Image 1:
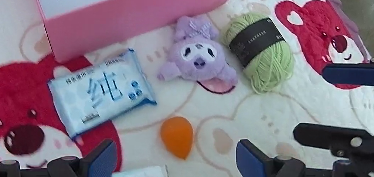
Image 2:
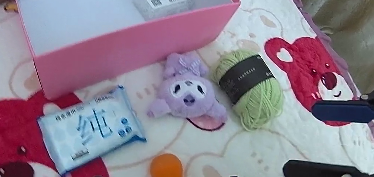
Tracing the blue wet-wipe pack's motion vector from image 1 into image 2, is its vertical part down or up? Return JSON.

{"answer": "down"}

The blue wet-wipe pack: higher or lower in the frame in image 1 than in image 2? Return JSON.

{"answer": "higher"}

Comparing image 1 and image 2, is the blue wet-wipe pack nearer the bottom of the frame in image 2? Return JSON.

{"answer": "yes"}

